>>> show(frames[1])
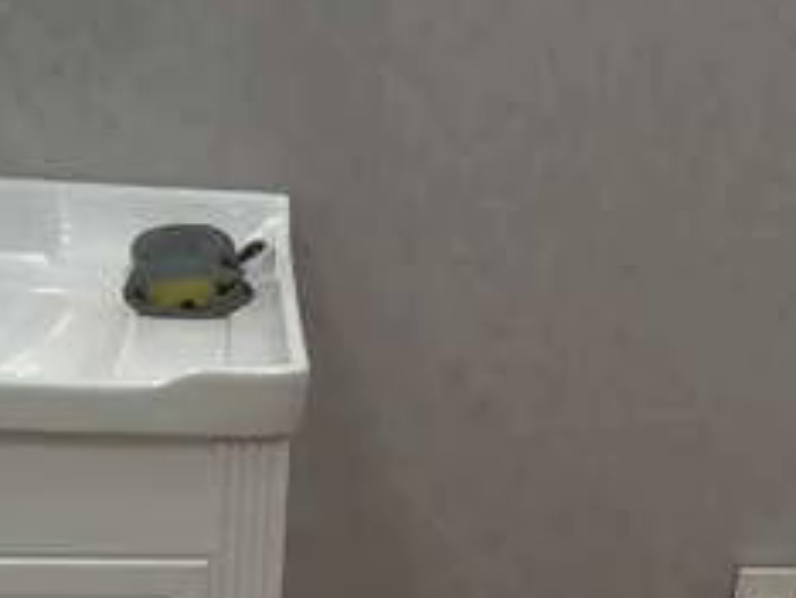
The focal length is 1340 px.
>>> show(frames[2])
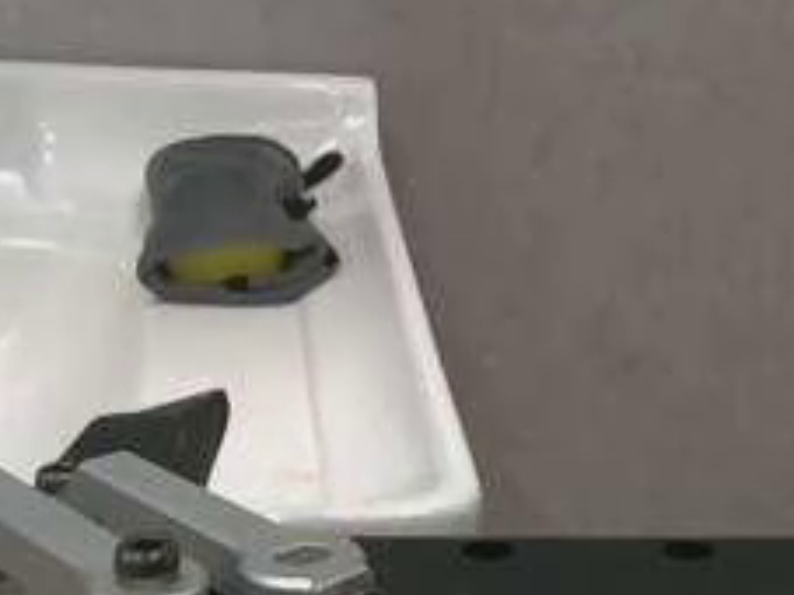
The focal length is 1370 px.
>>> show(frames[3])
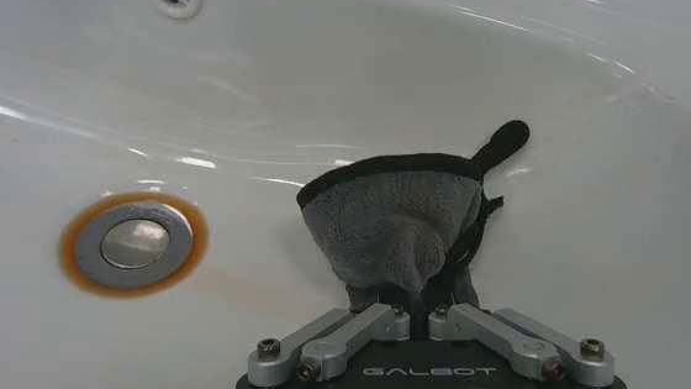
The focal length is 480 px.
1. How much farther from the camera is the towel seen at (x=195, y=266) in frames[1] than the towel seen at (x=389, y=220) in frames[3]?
93.0cm
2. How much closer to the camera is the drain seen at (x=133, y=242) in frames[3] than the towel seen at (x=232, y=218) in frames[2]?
48.3cm
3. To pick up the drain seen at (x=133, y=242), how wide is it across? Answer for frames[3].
~5.9cm
